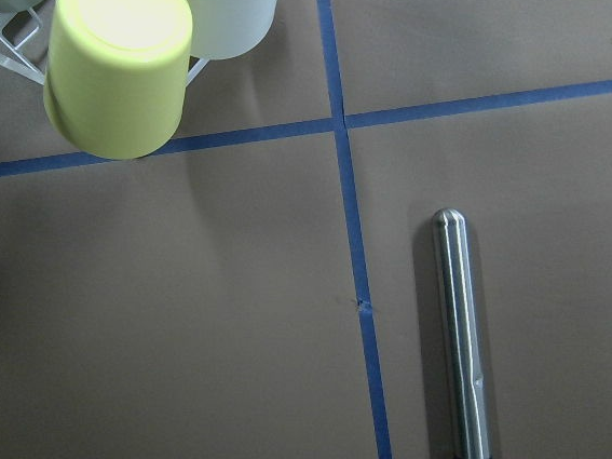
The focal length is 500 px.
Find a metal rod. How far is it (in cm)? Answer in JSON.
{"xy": [447, 221], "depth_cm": 34.6}
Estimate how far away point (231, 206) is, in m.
0.362
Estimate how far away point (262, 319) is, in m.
0.362
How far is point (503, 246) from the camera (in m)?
0.362
